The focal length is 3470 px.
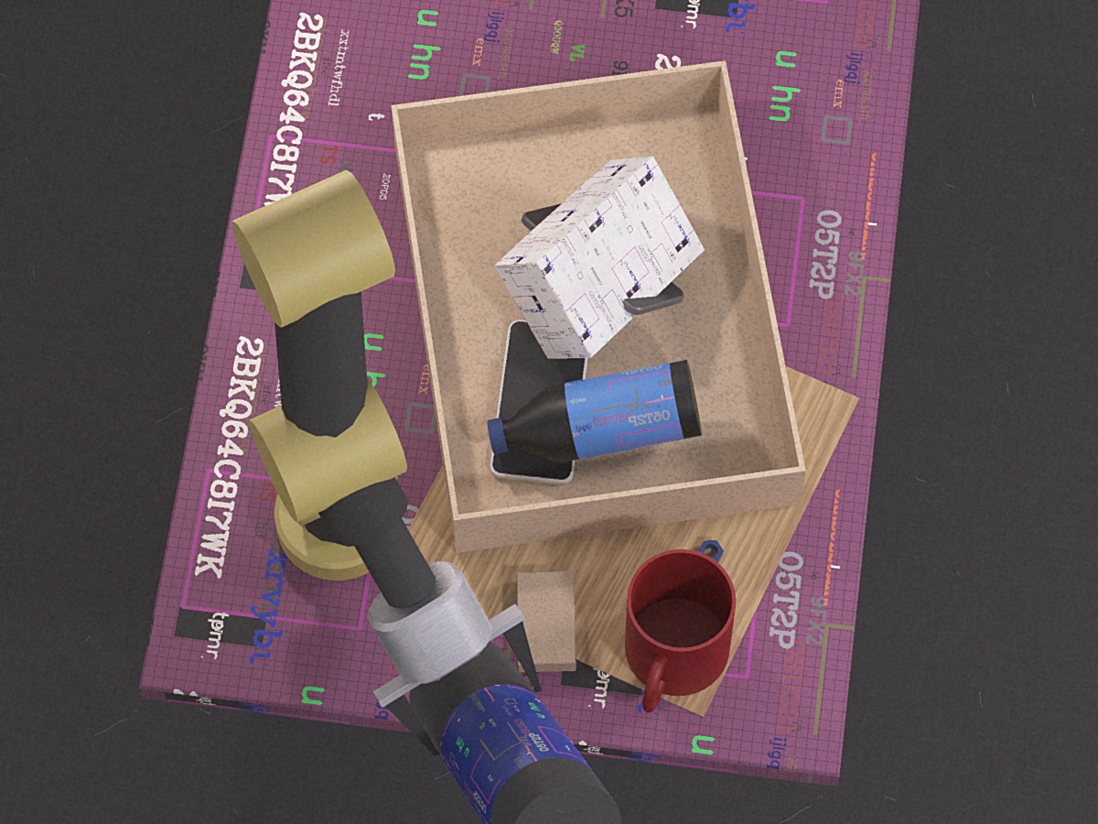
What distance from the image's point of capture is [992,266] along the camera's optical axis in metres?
3.774

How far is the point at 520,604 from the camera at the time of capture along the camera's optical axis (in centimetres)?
293.5

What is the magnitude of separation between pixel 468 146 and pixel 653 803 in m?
0.774

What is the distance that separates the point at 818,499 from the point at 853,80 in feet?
1.363

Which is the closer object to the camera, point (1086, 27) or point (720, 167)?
point (720, 167)

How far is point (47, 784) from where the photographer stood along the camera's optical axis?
3.541 metres

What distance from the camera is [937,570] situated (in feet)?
11.916

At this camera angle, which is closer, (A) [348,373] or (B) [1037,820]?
(A) [348,373]

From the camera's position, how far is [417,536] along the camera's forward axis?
9.786ft

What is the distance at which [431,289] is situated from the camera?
307.4 centimetres

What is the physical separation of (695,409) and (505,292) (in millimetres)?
230

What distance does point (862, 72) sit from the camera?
10.387 feet

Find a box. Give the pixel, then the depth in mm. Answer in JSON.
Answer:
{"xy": [548, 618], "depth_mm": 2930}

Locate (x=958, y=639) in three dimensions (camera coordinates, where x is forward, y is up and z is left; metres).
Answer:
(3.601, -0.236, -0.425)

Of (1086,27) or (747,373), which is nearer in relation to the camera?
(747,373)

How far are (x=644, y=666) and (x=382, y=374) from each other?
369mm

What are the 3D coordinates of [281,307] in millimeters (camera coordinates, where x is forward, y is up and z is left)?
(2382, 72, 184)

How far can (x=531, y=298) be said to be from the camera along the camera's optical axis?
9.731 ft
